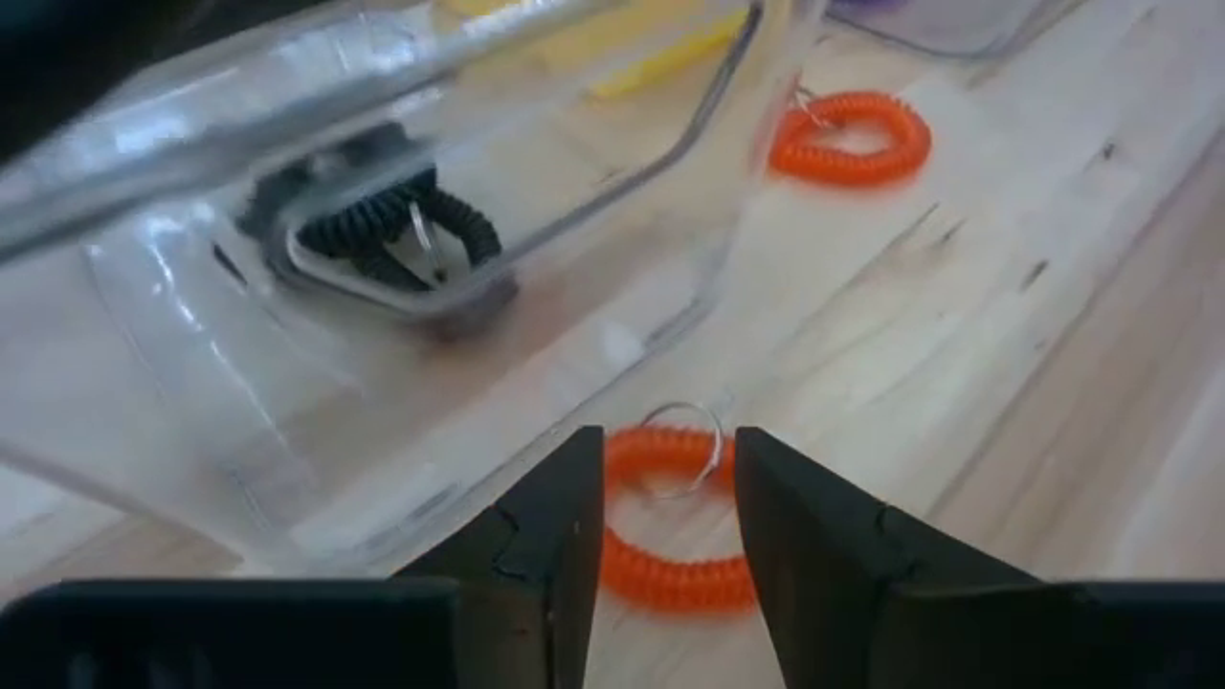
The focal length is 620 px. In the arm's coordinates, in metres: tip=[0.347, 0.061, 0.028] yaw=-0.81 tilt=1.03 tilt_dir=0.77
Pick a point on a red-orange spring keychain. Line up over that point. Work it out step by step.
Red-orange spring keychain: at (810, 161)
Going straight down, the gripper lands at: (665, 539)
Offset right in the image ~ 0.056 m
Offset up in the image ~ 0.128 m
Image right, in the arm's axes = (cos(yaw), sin(yaw)) = (cos(-0.81), sin(-0.81)) = (0.689, -0.724)
Image up, in the arm's axes = (-sin(yaw), cos(yaw)) = (0.724, 0.689)
Move = offset right * image right + offset up * image up = 0.056 * (0.689, -0.724) + 0.128 * (0.724, 0.689) = (0.131, 0.048) m
Goal = tip + move = (0.347, 0.061) + (0.131, 0.048) = (0.478, 0.109) m
Length of the move = sqrt(0.131**2 + 0.048**2) = 0.140 m
Already lined up (within 0.02 m)? 0.140 >= 0.02, so no
